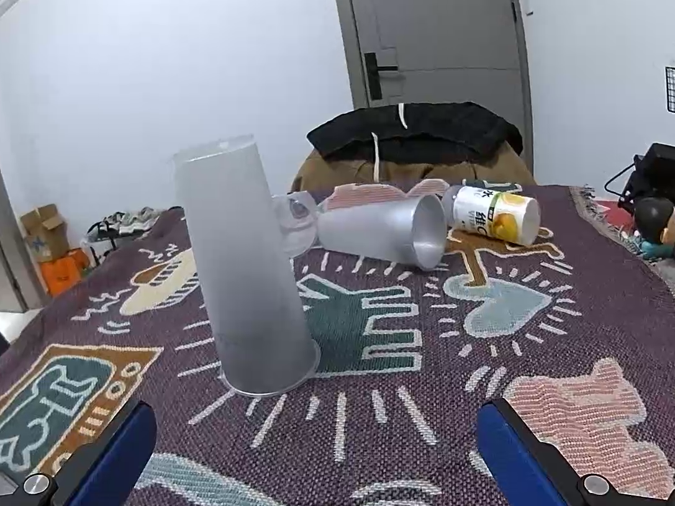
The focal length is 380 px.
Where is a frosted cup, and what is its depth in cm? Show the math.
Location: (268, 352)
Endpoints: (199, 279), (287, 256)
Apparent size = sqrt((287 - 199)^2 + (279 - 256)^2) = 91 px
True size: about 6.4 cm
Depth = focal length * true size / apparent size = 380 * 6.4 / 91 = 26.7 cm
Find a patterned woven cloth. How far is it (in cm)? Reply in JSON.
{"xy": [354, 475], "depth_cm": 21.2}
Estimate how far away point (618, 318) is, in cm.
27.2
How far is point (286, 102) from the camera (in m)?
1.715
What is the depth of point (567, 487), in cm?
6.1
